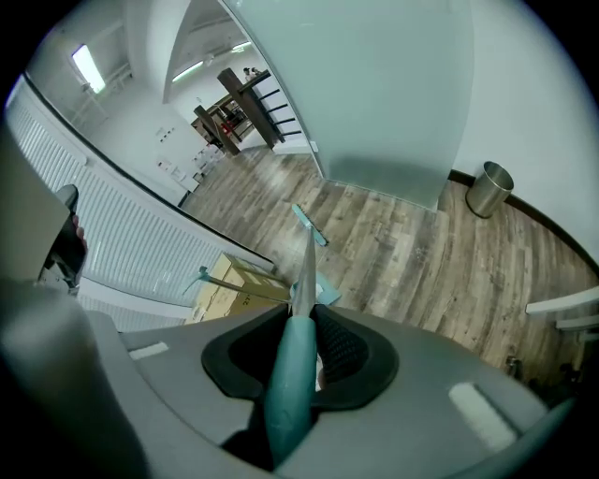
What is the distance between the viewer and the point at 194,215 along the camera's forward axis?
227.0 centimetres

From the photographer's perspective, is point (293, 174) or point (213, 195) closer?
point (293, 174)

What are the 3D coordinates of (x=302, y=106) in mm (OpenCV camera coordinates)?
(5, -777, 662)

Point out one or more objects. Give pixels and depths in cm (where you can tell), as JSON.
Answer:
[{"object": "teal broom handle", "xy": [290, 393]}, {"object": "dustpan", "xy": [326, 289], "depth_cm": 80.9}]

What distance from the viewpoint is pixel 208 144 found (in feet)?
9.608

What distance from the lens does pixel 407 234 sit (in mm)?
741

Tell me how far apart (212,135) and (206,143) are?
0.762m

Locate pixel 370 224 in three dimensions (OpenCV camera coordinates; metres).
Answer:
(0.448, -0.074, 0.870)

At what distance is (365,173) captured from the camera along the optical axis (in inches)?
34.07

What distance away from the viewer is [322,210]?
42.48 inches

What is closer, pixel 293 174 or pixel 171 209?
pixel 171 209

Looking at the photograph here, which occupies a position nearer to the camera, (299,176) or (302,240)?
(302,240)

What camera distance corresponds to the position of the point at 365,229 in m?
0.872

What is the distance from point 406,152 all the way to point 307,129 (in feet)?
2.083

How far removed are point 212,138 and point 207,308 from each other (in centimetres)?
483.2

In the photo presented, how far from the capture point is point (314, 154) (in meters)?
1.013

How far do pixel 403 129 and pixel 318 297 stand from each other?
3.238ft

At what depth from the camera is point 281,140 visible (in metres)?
1.737
